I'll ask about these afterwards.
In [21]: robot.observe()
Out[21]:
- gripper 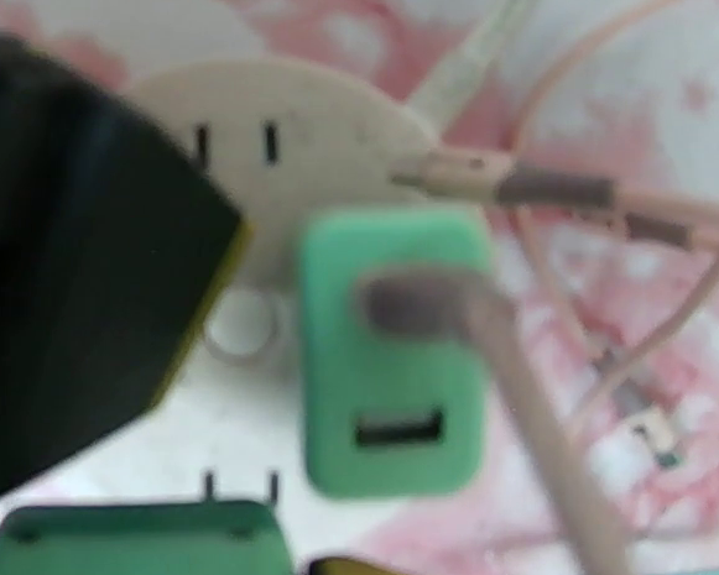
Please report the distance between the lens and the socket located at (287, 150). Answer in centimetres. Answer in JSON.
{"answer_cm": 15.0}

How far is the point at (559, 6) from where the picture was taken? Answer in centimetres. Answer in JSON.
{"answer_cm": 18.0}

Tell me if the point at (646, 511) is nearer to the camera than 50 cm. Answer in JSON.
{"answer": true}

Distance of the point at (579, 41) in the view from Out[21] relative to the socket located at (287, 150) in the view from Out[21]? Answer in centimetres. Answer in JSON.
{"answer_cm": 7.9}

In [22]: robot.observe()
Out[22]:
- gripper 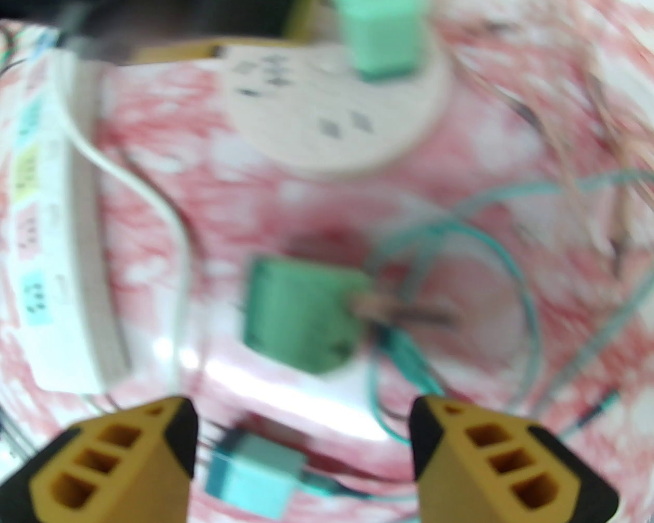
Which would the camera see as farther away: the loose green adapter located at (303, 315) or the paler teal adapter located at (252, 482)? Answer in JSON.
{"answer": "paler teal adapter"}

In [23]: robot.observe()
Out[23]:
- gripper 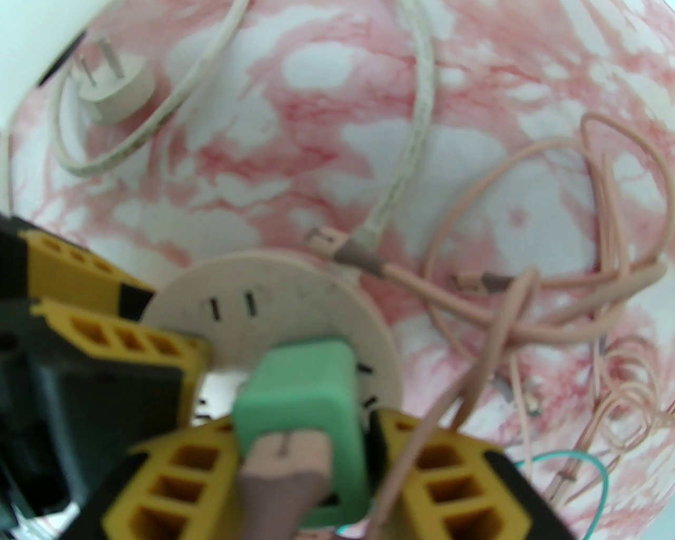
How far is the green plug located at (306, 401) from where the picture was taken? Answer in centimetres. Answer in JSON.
{"answer_cm": 6.4}

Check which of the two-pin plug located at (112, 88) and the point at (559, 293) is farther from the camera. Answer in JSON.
{"answer": "point at (559, 293)"}

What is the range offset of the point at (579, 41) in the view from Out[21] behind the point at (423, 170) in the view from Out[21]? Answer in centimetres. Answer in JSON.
{"answer_cm": 2.9}

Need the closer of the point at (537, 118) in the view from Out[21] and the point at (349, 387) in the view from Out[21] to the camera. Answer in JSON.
{"answer": "point at (349, 387) in the view from Out[21]"}

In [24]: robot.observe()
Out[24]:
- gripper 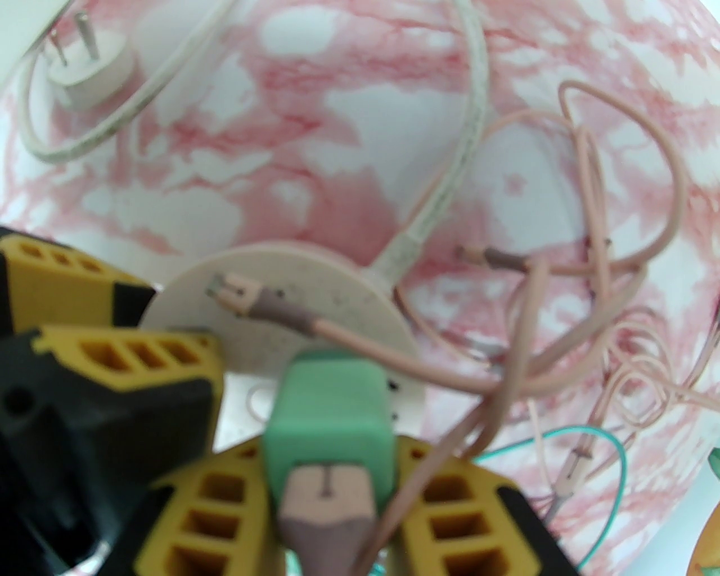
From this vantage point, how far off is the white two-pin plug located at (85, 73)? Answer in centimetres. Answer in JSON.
{"answer_cm": 9.7}

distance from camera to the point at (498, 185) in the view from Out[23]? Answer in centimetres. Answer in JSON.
{"answer_cm": 13.0}

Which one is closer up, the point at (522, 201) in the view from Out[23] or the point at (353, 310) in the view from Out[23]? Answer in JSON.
{"answer": "point at (353, 310) in the view from Out[23]"}

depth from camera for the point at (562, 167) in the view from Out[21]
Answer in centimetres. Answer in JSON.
{"answer_cm": 18.4}

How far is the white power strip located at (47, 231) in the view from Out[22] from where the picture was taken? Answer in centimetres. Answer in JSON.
{"answer_cm": 14.9}

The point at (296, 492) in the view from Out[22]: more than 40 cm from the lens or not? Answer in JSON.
{"answer": false}

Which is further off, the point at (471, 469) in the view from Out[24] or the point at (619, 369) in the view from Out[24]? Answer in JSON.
{"answer": "point at (619, 369) in the view from Out[24]"}

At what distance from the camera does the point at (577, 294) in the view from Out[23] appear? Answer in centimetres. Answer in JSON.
{"answer_cm": 13.2}

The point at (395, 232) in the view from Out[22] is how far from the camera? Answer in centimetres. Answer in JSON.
{"answer_cm": 15.3}

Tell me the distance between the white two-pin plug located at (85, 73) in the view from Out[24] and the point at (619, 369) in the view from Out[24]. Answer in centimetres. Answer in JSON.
{"answer_cm": 26.2}

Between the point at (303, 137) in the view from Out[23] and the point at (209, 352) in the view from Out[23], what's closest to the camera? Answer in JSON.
{"answer": "point at (209, 352) in the view from Out[23]"}

